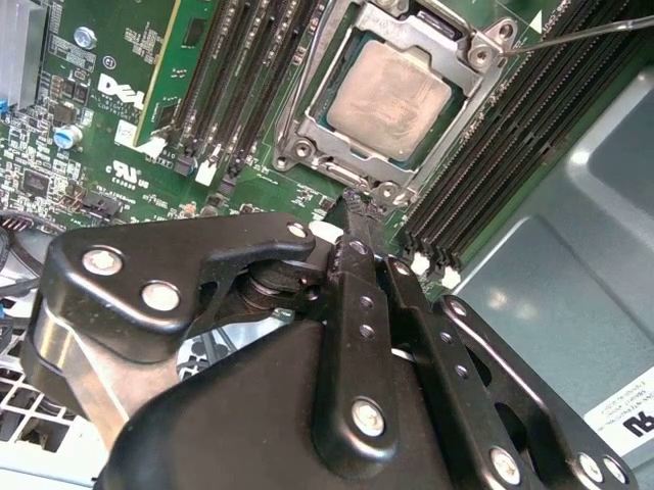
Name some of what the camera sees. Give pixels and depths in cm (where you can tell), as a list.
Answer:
- thin metal locking lever [581,36]
- cpu cover [307,113]: 17.5 cm

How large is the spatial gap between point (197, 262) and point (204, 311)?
0.02m

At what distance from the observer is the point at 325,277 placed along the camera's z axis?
0.11m

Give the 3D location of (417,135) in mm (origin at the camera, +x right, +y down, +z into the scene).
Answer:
(41, -48, 179)

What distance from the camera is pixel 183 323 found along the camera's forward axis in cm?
6.8

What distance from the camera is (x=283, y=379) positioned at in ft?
0.23

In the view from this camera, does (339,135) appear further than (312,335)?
Yes

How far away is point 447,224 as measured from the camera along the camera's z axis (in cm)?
21.3

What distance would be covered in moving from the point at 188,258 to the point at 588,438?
92 mm

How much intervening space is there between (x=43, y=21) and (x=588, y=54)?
0.22 metres

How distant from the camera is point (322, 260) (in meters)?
0.12

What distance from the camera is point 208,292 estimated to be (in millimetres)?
95

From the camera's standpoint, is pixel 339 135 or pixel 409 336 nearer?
pixel 409 336

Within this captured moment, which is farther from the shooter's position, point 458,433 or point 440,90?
point 440,90

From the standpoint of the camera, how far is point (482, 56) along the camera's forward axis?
0.539 ft

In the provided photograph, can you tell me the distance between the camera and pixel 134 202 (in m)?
0.20

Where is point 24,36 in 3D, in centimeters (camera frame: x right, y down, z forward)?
(-11.4, -7.8, 15.2)

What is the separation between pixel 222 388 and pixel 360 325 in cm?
3.2
